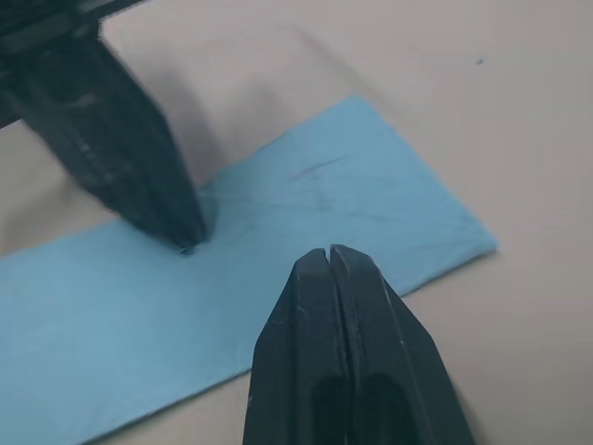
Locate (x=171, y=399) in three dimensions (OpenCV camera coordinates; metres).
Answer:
(-0.029, 0.041, 0.087)

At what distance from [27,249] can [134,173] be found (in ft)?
0.197

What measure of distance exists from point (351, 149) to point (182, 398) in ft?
0.293

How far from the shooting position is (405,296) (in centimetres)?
9.3

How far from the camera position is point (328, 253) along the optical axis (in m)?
0.104

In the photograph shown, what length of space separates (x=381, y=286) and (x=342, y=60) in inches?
4.91

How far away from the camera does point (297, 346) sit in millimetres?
62

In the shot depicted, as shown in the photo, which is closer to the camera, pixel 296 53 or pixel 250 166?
pixel 250 166

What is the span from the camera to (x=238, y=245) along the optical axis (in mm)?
113

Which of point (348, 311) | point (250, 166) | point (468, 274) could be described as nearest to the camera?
point (348, 311)

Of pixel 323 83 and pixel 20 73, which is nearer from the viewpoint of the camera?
pixel 20 73

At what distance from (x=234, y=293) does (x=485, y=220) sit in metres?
0.072

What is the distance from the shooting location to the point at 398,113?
0.439ft

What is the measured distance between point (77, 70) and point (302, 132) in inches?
2.85

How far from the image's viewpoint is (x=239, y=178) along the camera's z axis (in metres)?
0.128

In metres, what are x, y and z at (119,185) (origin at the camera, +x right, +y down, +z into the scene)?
(-0.050, -0.010, 0.104)

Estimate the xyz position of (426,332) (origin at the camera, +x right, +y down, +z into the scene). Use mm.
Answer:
(23, 20, 67)

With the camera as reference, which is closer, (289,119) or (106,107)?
(106,107)

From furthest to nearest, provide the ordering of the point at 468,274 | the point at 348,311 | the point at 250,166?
the point at 250,166
the point at 468,274
the point at 348,311

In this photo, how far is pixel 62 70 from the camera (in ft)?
0.333

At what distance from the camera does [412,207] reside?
0.108 m

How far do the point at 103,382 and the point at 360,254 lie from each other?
7.1 centimetres

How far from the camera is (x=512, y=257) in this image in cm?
9.4
